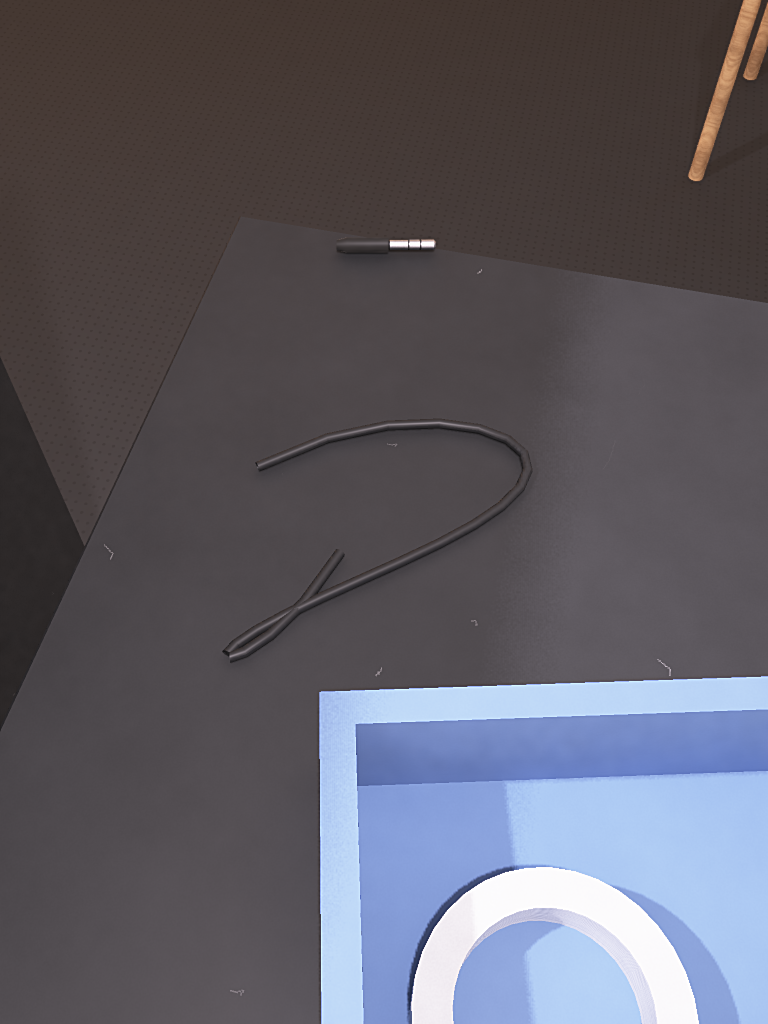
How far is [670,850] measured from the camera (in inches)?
16.87

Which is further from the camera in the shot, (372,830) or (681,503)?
(681,503)

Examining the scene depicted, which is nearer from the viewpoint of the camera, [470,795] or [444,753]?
[444,753]

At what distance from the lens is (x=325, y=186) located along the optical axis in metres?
1.914

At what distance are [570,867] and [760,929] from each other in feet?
0.261

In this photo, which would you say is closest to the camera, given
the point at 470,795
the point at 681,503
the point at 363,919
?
the point at 363,919

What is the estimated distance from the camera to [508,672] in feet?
1.567

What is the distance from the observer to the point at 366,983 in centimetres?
39.8

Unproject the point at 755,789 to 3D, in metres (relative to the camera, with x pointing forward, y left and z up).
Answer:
(0.444, -0.165, -0.123)

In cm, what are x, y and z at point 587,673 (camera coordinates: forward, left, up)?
(47.8, -9.7, -7.7)

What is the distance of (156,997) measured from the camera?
0.397 meters

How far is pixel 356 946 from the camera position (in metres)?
0.338

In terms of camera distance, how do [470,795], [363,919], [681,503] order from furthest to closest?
[681,503] → [470,795] → [363,919]

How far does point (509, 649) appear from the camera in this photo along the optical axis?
484mm

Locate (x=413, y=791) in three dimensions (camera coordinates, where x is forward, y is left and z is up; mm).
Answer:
(442, -13, -124)

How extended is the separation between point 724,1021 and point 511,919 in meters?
0.091

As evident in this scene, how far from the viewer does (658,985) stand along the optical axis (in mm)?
377

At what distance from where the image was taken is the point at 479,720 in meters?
0.385

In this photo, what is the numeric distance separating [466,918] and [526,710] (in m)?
0.085

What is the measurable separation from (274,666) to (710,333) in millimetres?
334

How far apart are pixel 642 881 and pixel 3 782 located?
0.282 m

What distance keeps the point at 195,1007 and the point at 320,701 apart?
0.434 ft
